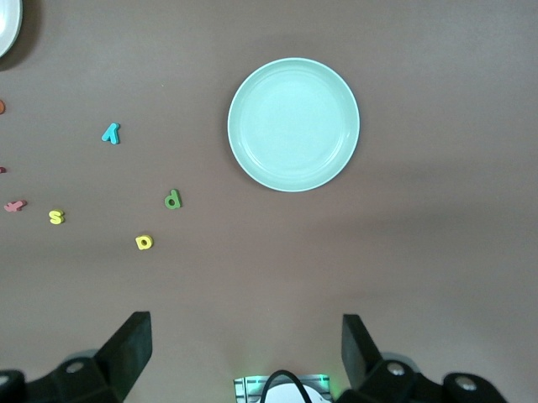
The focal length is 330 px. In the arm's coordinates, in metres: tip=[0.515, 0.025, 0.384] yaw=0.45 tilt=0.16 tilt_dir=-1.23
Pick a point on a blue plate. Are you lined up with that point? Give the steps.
Blue plate: at (294, 122)
Where the gripper would land: (265, 175)
Error right in the picture ≈ 0.046 m
Error up in the picture ≈ 0.082 m
Picture right, in the arm's axes = (cos(yaw), sin(yaw)) = (cos(0.45), sin(0.45)) = (0.900, 0.435)
Picture up, in the arm's axes = (-sin(yaw), cos(yaw)) = (-0.435, 0.900)
Move = error right * picture right + error up * picture up = 0.046 * (0.900, 0.435) + 0.082 * (-0.435, 0.900) = (0.006, 0.094) m
Goal = tip + move = (0.515, 0.025) + (0.006, 0.094) = (0.521, 0.119) m
Distance to move = sqrt(0.006^2 + 0.094^2) = 0.094 m
Lined up (within 0.02 m)? 0.094 >= 0.02, so no
